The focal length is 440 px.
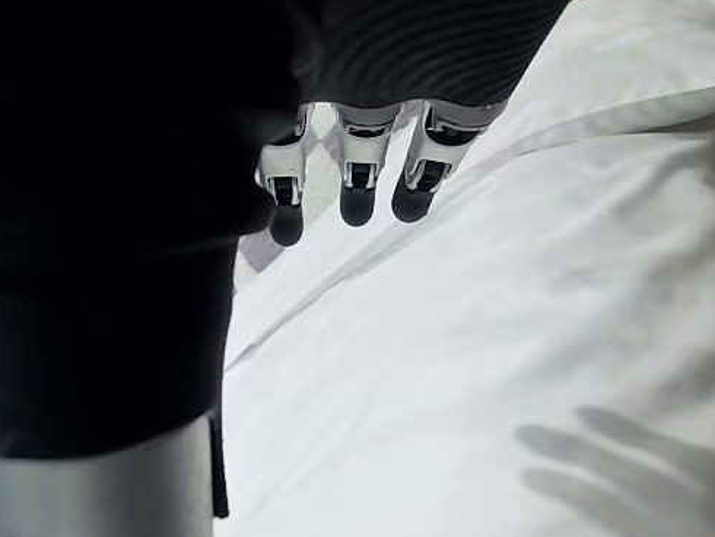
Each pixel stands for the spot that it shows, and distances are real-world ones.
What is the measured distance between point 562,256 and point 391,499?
179 mm

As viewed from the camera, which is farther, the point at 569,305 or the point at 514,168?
the point at 514,168

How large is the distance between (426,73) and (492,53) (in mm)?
12

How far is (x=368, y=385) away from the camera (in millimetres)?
325

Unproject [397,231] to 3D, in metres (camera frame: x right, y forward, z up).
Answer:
(0.039, 0.451, 0.037)

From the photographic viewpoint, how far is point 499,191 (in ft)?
1.219

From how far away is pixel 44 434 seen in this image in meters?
0.054

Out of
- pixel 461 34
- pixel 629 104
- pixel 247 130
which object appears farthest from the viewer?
pixel 629 104

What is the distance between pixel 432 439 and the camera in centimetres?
25.2

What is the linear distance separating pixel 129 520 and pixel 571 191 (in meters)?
0.330

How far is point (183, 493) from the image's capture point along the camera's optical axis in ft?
0.218

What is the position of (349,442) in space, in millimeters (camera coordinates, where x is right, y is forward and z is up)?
(-6, 303, -123)

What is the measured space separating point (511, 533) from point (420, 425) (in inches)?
3.37

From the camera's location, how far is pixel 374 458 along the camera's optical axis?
277mm

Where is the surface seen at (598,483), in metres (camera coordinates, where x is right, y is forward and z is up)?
(0.096, 0.182, -0.087)

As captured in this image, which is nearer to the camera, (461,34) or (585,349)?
(461,34)

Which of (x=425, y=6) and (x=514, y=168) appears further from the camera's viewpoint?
(x=514, y=168)

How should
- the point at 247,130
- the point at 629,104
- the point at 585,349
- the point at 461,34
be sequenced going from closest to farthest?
1. the point at 247,130
2. the point at 461,34
3. the point at 585,349
4. the point at 629,104

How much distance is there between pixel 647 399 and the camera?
20.1 centimetres

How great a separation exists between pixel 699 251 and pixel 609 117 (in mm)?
122

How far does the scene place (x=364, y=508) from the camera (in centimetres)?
26.1

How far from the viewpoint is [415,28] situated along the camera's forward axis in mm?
80

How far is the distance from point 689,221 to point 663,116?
0.258 ft
